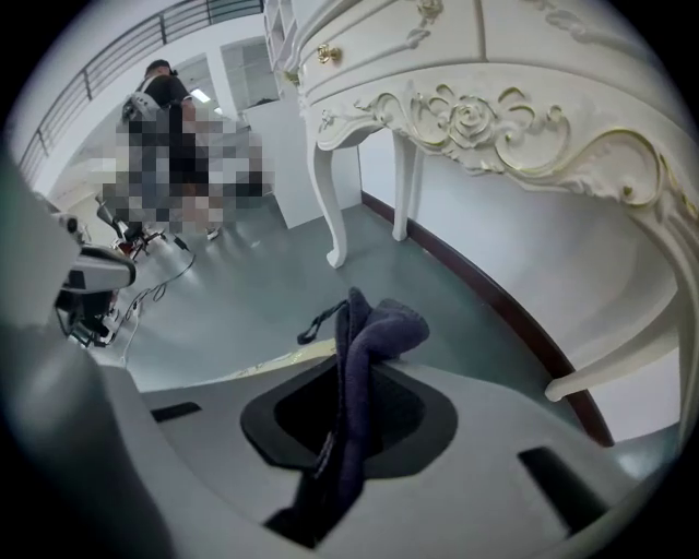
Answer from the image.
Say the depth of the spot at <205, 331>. Somewhere near 61.1 centimetres.
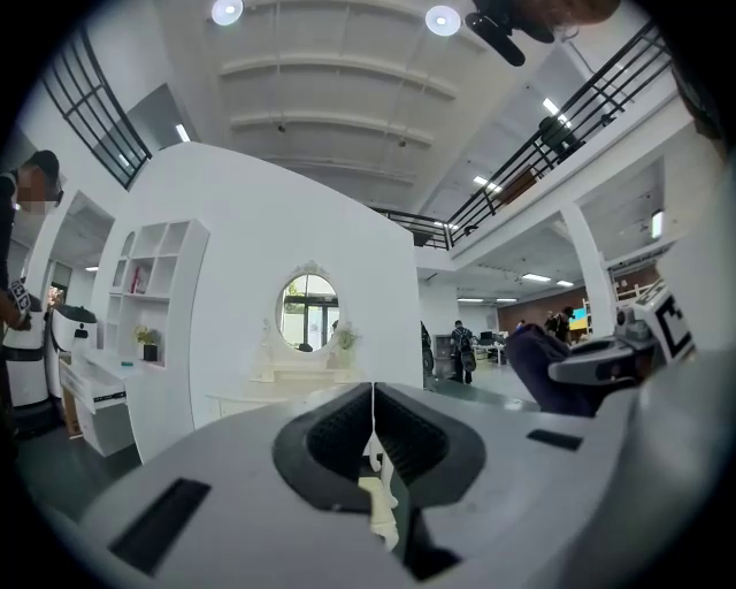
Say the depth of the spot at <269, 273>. Somewhere near 122.8 centimetres.
